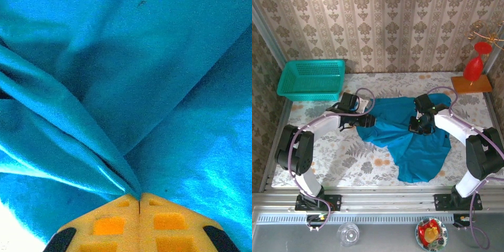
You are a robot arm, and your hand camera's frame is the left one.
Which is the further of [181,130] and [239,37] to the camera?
[181,130]

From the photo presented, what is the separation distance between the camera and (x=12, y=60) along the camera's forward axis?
142 millimetres

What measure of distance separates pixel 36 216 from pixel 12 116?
0.090m

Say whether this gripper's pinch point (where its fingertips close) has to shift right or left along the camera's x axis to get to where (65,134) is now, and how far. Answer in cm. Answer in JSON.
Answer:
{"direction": "left", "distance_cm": 4.2}

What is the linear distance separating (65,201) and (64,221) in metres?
0.015

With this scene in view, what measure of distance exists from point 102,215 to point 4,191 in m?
0.160

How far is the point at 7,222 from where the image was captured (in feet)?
0.830

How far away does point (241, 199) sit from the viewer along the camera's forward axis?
0.132m

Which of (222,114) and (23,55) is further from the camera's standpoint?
(23,55)

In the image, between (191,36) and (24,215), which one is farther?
(24,215)

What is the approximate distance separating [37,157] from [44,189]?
0.061 metres

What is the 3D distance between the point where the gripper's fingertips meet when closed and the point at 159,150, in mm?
57

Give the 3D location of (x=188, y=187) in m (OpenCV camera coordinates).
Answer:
(0.043, 0.043, 0.139)

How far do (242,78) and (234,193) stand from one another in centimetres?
7.4

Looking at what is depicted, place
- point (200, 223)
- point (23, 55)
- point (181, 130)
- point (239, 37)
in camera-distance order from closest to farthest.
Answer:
1. point (200, 223)
2. point (239, 37)
3. point (181, 130)
4. point (23, 55)

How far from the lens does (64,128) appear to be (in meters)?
0.120

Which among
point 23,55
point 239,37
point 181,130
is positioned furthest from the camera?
point 23,55

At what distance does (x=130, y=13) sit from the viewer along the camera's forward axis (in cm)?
13.1

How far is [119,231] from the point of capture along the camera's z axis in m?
0.072

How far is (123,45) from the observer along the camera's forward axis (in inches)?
5.36

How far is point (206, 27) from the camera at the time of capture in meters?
0.116

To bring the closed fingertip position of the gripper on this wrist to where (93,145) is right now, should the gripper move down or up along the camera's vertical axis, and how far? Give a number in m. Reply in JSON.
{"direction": "up", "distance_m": 0.025}

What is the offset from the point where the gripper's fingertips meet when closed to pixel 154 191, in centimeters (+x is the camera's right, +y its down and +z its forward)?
(1.5, 1.2, 5.4)

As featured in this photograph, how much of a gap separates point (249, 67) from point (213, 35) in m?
0.028

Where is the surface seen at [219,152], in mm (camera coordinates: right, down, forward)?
(61, 17, 130)

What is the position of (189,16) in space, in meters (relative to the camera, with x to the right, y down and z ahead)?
(0.038, -0.065, 0.119)

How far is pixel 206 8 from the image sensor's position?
0.377 ft
